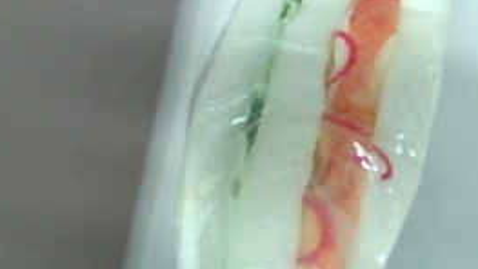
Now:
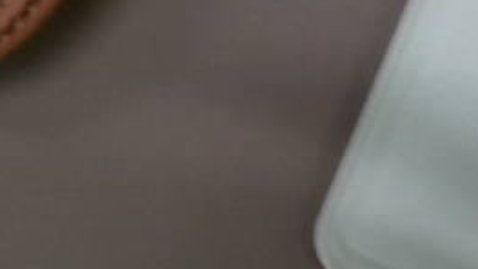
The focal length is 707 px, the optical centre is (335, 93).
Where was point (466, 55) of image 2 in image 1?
hidden
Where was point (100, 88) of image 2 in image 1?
out of view
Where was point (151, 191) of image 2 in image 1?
out of view
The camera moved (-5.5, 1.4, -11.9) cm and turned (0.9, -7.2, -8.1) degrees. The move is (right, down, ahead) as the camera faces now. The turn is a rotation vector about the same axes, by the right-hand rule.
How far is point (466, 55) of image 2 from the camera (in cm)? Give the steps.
Same point in image 1: hidden, so can't triangulate
Depth by eye ≈ 39.7 cm
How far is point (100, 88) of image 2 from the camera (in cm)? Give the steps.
Same point in image 1: out of view, so can't triangulate
Depth by eye ≈ 43.6 cm
